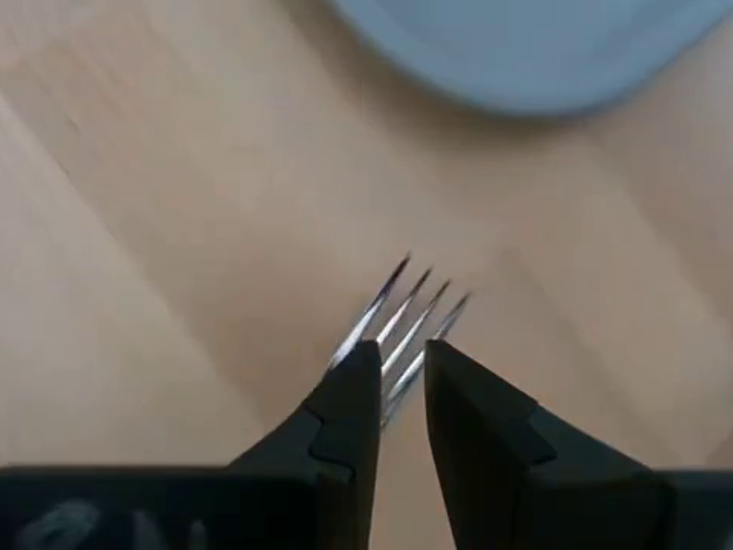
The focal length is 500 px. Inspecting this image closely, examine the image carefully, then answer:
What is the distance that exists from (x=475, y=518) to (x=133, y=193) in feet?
0.414

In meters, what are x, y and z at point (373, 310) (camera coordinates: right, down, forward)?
(0.002, 0.011, 0.155)

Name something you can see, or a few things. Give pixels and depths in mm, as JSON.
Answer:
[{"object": "tines", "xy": [406, 306], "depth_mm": 157}]

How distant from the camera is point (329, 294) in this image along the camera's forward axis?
153 millimetres

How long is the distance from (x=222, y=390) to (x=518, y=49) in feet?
0.480

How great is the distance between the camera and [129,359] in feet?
0.464

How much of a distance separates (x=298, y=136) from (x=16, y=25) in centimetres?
8.8

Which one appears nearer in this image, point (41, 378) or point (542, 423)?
point (542, 423)

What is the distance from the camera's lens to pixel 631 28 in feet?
0.531

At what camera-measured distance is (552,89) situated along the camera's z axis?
0.145 meters

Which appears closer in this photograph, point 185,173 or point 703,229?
point 185,173

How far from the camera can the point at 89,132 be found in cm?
14.4

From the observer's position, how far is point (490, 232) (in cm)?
16.4

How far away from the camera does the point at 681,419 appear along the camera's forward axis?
17.0cm

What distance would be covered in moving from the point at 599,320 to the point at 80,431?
0.164 m

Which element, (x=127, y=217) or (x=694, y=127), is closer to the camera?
(x=127, y=217)

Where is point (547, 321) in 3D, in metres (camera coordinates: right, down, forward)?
(0.060, 0.015, 0.165)

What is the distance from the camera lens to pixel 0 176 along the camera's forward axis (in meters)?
0.139
